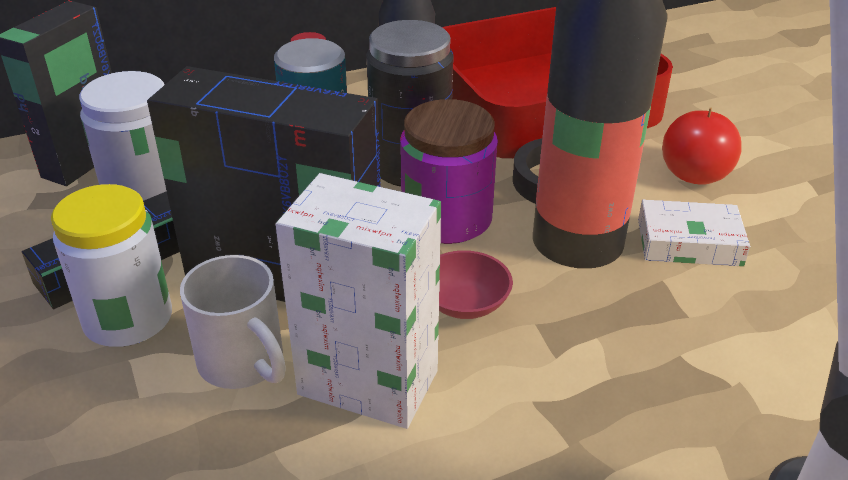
Prompt: How far from the camera would you say the jar at pixel 112,264 is? A rough figure will do.
Response: 0.67 m

Prompt: How much distance separates the camera from the mug at pixel 238,332? A rough figure will do.
Response: 0.65 m

Prompt: Is it the surface at 467,34 or the surface at 167,179 that's closer to the camera?
Response: the surface at 167,179

Prompt: how far away is the box at pixel 253,157 from the camera in this shot
A rough figure will do.
Response: 0.68 m

Prompt: Length of the straight line joining the box at pixel 253,157 and the jar at pixel 112,264? A rough figure will do.
Response: 0.13 m

Prompt: Where along the depth axis is the surface at 705,240, counting from the camera? A rough figure will do.
Response: 0.80 m

Prompt: Tell me the distance from the camera to the surface at 815,347. A rough figure will do.
Response: 0.73 m

